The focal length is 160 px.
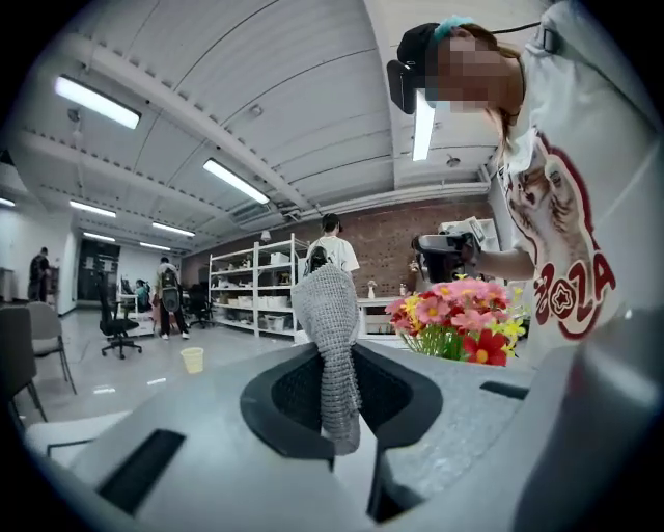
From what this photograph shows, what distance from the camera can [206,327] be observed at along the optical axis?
3.253m

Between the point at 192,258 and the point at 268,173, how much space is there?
526.3cm

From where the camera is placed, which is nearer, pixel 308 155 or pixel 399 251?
pixel 308 155

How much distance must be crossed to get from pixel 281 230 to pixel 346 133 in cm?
279.0

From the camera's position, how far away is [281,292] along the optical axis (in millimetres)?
3556

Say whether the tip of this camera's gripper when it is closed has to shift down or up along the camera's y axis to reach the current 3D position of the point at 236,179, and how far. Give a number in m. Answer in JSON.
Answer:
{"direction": "up", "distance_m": 1.300}

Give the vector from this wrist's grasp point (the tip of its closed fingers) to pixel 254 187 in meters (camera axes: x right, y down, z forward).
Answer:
(-1.305, -1.298, 2.140)

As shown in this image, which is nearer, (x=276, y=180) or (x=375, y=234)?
(x=276, y=180)

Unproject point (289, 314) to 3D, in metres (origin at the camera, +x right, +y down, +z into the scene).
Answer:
(-0.897, 1.010, 3.018)

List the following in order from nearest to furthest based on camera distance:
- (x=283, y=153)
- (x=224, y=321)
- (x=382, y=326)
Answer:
(x=283, y=153) < (x=382, y=326) < (x=224, y=321)

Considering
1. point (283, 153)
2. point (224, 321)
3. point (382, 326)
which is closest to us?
point (283, 153)

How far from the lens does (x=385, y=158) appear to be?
2.216 m

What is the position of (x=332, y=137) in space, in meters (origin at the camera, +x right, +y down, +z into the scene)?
(-0.029, -1.755, 1.840)

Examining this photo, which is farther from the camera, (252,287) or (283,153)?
(252,287)

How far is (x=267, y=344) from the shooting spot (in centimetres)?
261.8

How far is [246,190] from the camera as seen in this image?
7.347 ft

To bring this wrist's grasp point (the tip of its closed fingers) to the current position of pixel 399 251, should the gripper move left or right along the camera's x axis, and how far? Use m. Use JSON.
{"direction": "right", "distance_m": 1.264}

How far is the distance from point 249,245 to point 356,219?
10.167ft

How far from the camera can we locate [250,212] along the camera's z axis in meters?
3.287

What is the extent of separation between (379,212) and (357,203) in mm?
528

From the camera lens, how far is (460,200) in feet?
8.528

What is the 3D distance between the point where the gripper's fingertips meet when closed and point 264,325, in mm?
3415

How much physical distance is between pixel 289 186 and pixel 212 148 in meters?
1.520

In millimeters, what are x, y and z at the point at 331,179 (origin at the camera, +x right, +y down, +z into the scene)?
(-60, -1611, 2773)

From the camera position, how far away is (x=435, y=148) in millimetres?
1882

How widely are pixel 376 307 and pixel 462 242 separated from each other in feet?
8.824

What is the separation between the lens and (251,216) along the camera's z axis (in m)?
3.393
